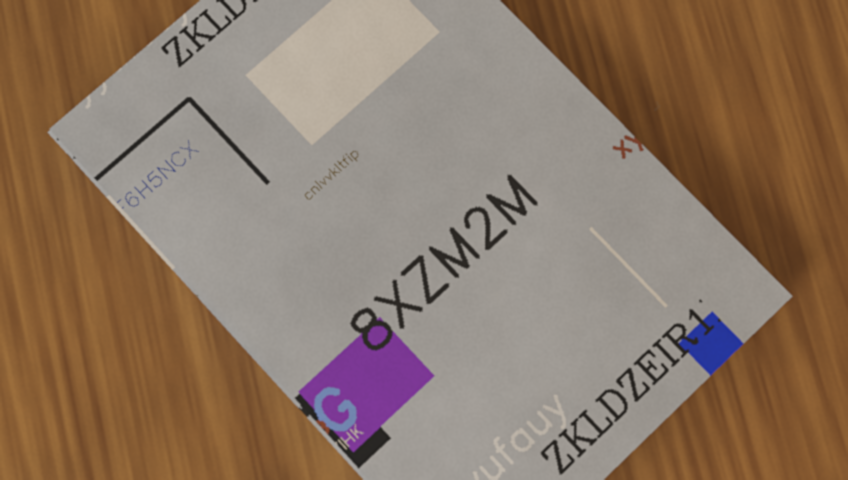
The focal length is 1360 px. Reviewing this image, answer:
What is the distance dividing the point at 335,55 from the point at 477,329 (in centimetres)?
9.0

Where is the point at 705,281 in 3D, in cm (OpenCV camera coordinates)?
(7.9, 1.2, 38.2)

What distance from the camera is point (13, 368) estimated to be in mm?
390

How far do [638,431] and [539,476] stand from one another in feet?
0.099

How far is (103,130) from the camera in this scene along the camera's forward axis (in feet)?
1.274

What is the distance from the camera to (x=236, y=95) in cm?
39.1

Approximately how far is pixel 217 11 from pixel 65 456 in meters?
0.135

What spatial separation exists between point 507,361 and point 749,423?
74 millimetres

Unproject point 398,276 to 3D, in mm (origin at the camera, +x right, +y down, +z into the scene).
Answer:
(-7, 10, 381)

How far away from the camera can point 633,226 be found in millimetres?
385

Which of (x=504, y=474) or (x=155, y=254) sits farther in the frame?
(x=155, y=254)

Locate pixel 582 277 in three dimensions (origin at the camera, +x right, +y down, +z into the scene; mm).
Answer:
(45, 11, 382)

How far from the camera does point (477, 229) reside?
15.13 inches

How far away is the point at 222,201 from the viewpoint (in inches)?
15.15

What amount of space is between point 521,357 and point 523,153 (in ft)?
0.192

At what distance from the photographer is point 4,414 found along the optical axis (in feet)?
1.272

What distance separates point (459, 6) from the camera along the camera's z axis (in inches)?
15.63

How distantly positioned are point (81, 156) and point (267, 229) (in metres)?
0.057

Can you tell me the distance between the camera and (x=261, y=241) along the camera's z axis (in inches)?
15.07
